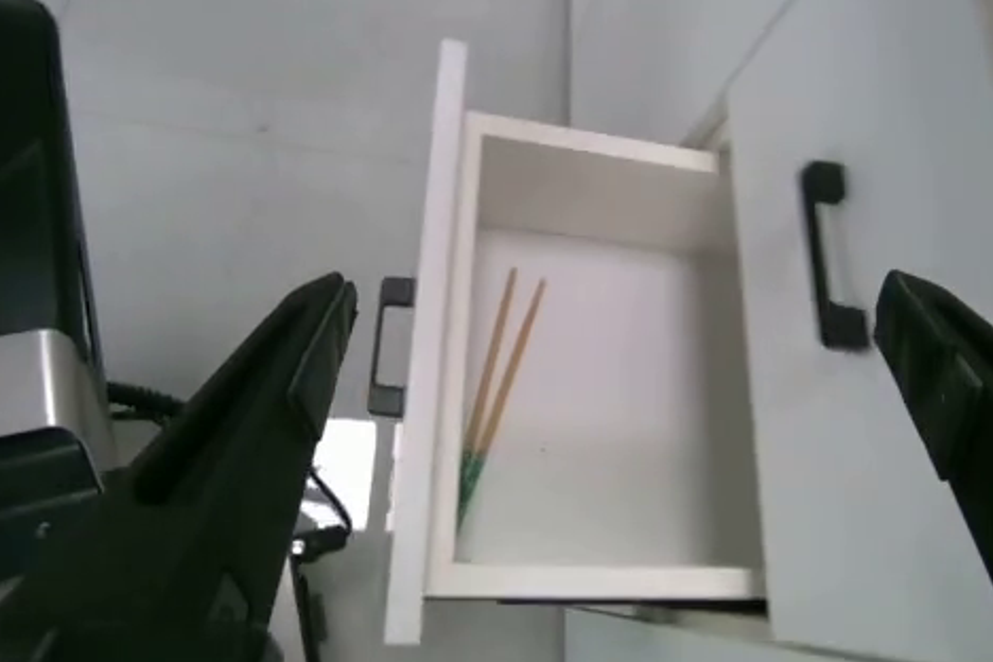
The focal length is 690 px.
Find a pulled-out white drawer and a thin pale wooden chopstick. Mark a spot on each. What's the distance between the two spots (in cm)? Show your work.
Pulled-out white drawer: at (612, 510), depth ≈ 53.8 cm
Thin pale wooden chopstick: at (499, 323), depth ≈ 57.0 cm
Gap in the image plane ≈ 17.2 cm
Depth gap = 57.0 - 53.8 = 3.2 cm
Distance = √(gap in the image plane² + depth gap²) = √(17.2² + 3.2²) = 17.5 cm
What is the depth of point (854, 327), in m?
0.341
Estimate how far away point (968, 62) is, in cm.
28.7
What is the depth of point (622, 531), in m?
0.533
